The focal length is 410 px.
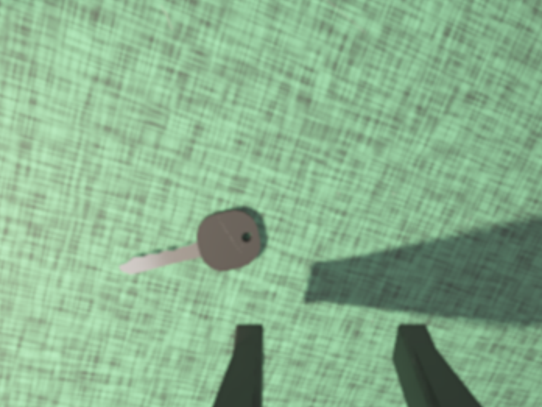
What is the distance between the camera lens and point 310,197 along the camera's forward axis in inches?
6.04

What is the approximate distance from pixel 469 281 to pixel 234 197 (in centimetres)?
10.7

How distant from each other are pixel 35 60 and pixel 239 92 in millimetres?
63

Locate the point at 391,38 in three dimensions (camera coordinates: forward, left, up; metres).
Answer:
(0.145, -0.042, 0.057)

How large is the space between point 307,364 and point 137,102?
0.12 m

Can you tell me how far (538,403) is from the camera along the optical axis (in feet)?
0.65

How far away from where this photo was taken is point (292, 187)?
0.15 m

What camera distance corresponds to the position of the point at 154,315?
0.15 m

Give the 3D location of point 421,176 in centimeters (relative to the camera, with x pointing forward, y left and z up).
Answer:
(15.9, -5.8, 1.0)

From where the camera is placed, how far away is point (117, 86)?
133 millimetres

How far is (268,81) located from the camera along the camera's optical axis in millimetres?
141

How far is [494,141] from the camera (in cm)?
16.1

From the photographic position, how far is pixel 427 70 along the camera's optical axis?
150 millimetres
